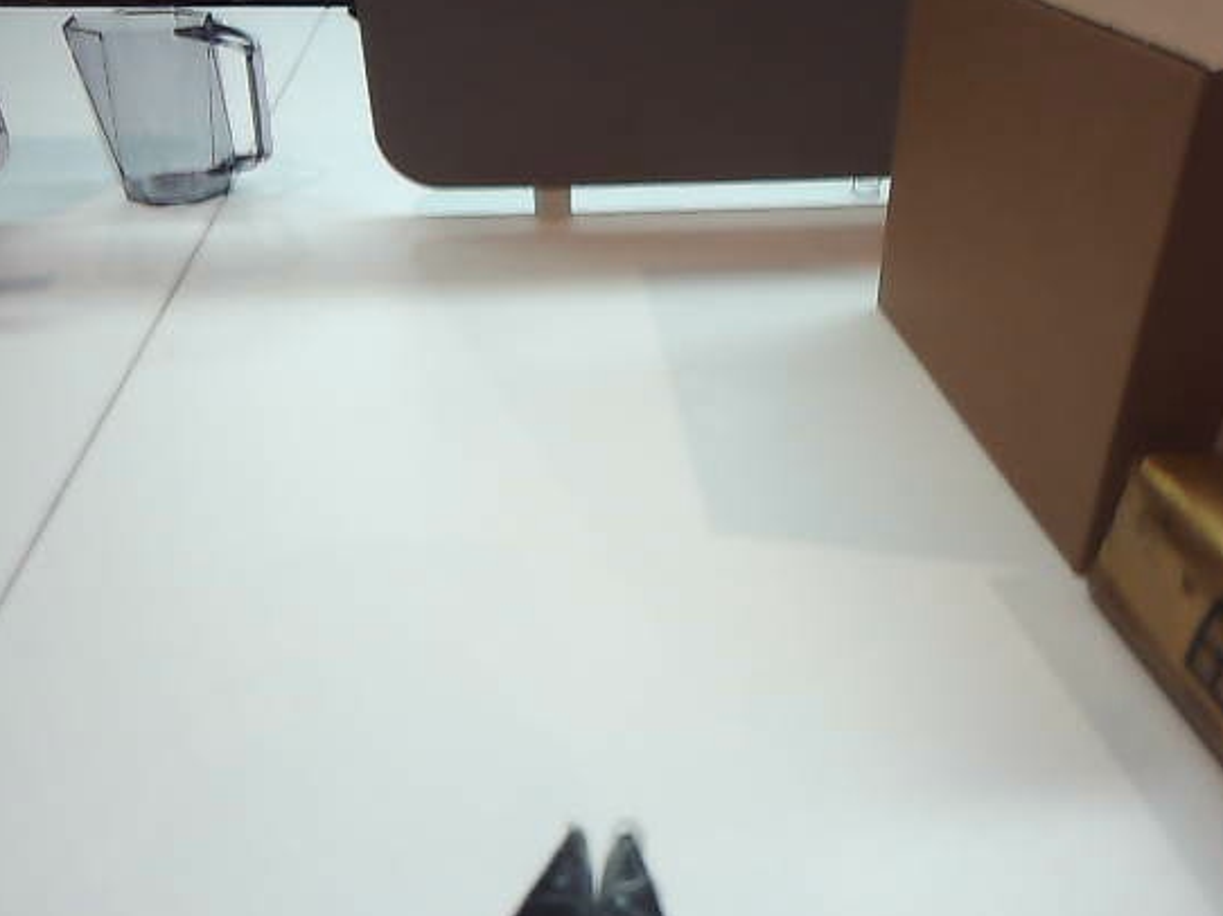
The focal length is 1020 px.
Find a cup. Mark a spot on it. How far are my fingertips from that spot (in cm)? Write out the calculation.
Where the fingertips would meet: pixel (598, 873), depth: about 9.5 cm
Cup: pixel (170, 100), depth: about 61.3 cm
Forward = object depth - fingertip depth = 61.3 - 9.5 = 51.8 cm
Right of the fingertips: about -30.5 cm
Down from the fingertips: about -25.4 cm
Total distance = sqrt(forward^2 + right^2 + down^2) = sqrt(51.8^2 + (-30.5)^2 + (-25.4)^2) = 65.3 cm
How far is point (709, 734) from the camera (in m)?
0.29
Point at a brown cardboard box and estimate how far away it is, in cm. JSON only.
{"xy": [1131, 215], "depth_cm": 30.9}
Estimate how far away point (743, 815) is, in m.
0.27
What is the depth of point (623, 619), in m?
0.33
